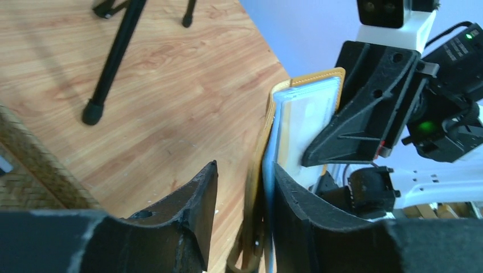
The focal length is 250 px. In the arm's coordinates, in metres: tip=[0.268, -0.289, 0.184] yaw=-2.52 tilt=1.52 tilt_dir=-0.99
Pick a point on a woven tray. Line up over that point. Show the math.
Woven tray: pixel (39, 186)
Where the gripper would land: (243, 167)
Gap right in the picture ~ -0.092 m
Gap up in the picture ~ 0.016 m (measured parallel to the ground, though from here the point appears below the landing spot)
Picture right, in the arm's axes = (cos(yaw), sin(yaw)) = (cos(-2.52), sin(-2.52)) = (-0.813, -0.582)
Picture up, in the arm's axes = (-sin(yaw), cos(yaw)) = (0.582, -0.813)
Move = gap right * picture right + gap up * picture up = -0.092 * (-0.813, -0.582) + 0.016 * (0.582, -0.813) = (0.084, 0.041) m
Target = tip + move = (0.268, -0.289) + (0.084, 0.041) = (0.352, -0.248) m
Distance to move = sqrt(0.084**2 + 0.041**2) = 0.093 m
Lined up before the move (within 0.02 m)? 0.093 >= 0.02, so no
